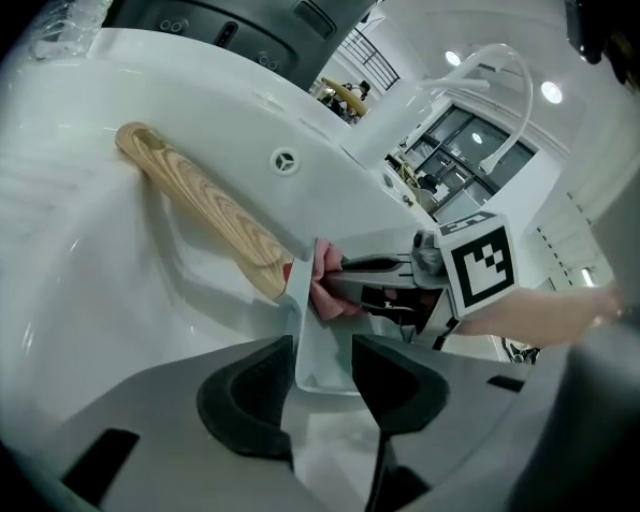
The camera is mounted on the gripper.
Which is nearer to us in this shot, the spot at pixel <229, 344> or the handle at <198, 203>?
Of the spot at pixel <229, 344> and the handle at <198, 203>, the shallower in depth is the handle at <198, 203>.
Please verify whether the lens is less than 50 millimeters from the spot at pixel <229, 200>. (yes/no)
no
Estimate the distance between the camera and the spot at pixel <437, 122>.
Judging by eye, the spot at pixel <437, 122> is 3924 millimeters from the camera.
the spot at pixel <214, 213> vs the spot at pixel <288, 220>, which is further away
Checking the spot at pixel <214, 213> against the spot at pixel <288, 220>, the farther from the camera turns out to be the spot at pixel <288, 220>.
